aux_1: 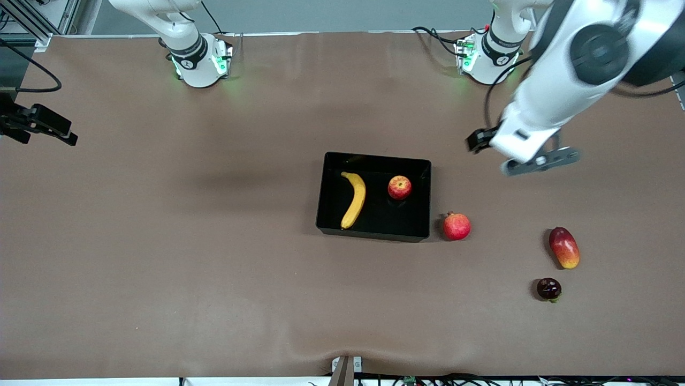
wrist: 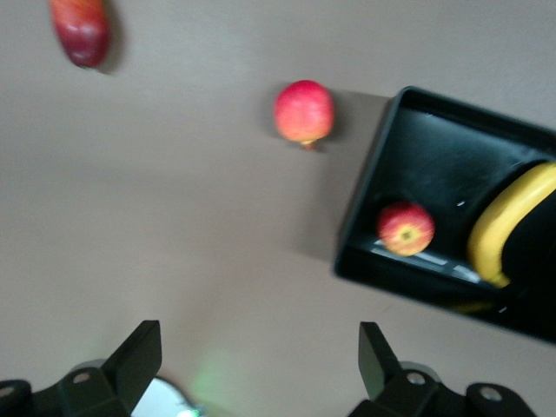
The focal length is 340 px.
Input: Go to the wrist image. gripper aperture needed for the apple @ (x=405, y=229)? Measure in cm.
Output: 7.4
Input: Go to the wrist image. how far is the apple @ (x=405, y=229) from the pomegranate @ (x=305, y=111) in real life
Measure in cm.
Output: 19.8
